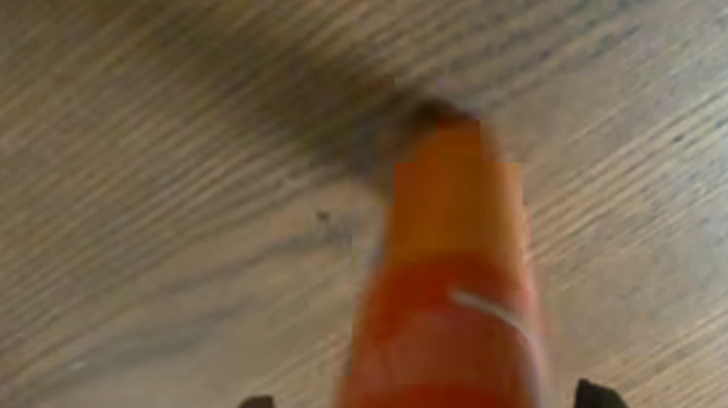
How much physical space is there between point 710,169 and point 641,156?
0.017 meters

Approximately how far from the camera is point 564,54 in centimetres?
18.7

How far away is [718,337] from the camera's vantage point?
0.702 ft

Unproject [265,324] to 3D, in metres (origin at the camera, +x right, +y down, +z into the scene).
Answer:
(-0.024, 0.029, 0.218)

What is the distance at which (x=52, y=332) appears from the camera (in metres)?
0.222

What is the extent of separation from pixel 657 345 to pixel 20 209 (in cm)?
15.8

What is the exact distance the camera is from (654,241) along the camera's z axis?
0.670 ft

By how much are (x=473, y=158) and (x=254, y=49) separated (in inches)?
2.11

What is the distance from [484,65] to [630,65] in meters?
0.032

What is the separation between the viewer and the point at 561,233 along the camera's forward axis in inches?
8.06

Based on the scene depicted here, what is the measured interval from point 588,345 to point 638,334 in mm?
13

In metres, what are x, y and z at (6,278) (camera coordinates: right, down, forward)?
(-0.087, 0.018, 0.216)

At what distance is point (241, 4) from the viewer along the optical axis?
18.6 centimetres

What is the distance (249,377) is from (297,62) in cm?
8.3

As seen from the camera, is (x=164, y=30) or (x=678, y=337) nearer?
(x=164, y=30)

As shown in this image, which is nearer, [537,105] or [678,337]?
[537,105]

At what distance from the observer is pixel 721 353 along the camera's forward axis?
216mm

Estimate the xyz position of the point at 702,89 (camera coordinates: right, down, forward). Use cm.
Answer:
(7.6, -2.6, 18.9)

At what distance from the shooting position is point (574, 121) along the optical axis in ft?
0.635

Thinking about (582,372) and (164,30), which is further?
(582,372)

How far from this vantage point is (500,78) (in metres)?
0.190
